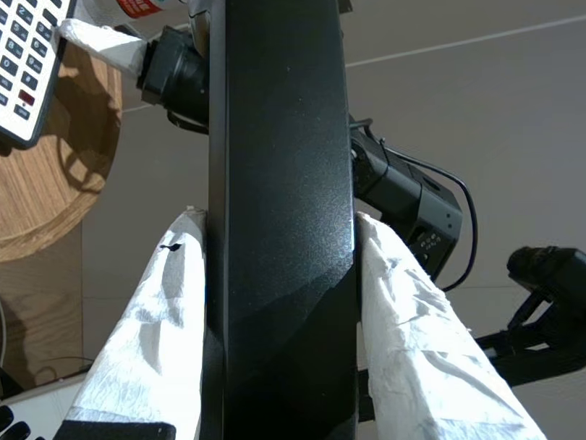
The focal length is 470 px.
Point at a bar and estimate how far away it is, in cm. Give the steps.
Position in the image: (278, 91)
Opposite edges: (206, 233), (353, 236)
Size in the image = √((353 − 206)² + (236 − 233)²) = 147 px
Actual size ≈ 3.2 cm
Distance = focal length × actual size ÷ size in the image = 470 × 3.2 ÷ 147 = 10.2 cm
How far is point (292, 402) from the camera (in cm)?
9.6
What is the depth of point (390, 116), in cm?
103.6
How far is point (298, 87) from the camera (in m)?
0.107
